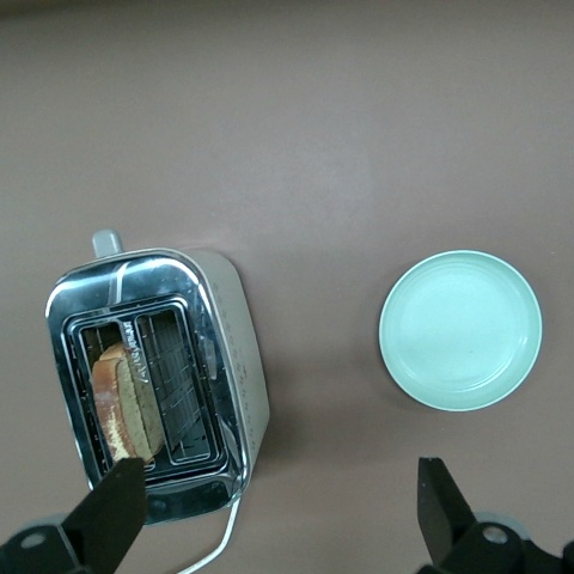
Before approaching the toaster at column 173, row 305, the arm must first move 11.1 centimetres left and 2.9 centimetres up.
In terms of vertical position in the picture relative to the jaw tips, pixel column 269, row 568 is further down.
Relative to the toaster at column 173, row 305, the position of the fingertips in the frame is lower.
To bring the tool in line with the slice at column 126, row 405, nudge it left.
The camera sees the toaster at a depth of 40.5 centimetres.
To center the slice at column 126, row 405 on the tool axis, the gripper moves 14.4 centimetres left and 5.0 centimetres down.
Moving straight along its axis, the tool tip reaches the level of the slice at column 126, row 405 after 21.3 centimetres.
